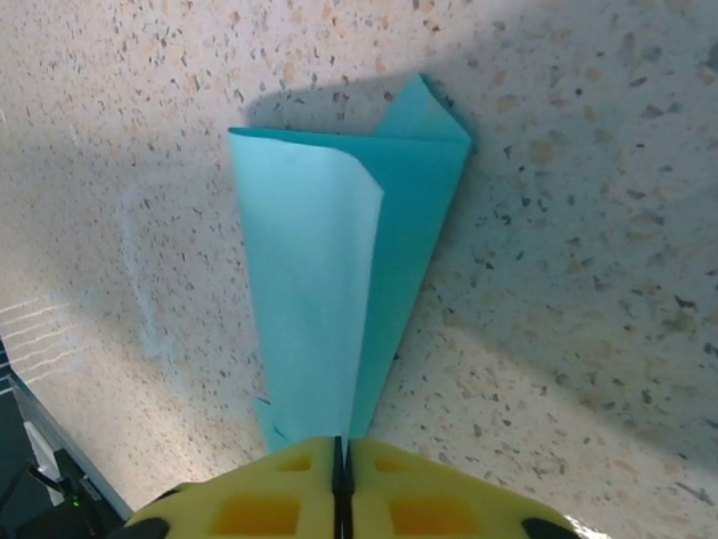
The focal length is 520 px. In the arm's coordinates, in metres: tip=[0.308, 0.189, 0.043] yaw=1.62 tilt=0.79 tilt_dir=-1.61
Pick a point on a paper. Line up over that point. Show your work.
Paper: pixel (343, 212)
Where the gripper would land: (459, 377)
Offset right in the image ≈ -0.028 m
Offset up in the image ≈ 0.034 m
Image right, in the arm's axes = (cos(yaw), sin(yaw)) = (cos(1.62), sin(1.62)) = (-0.049, 0.999)
Image up, in the arm's axes = (-sin(yaw), cos(yaw)) = (-0.999, -0.049)
Move = offset right × image right + offset up × image up = -0.028 × (-0.049, 0.999) + 0.034 × (-0.999, -0.049) = (-0.033, -0.030) m
New position = tip + move = (0.308, 0.189) + (-0.033, -0.030) = (0.275, 0.159) m
Length of the move = √((-0.033)² + (-0.030)²) = 0.045 m
Lined up before the move (within 0.02 m)? 0.045 ≥ 0.02, so no
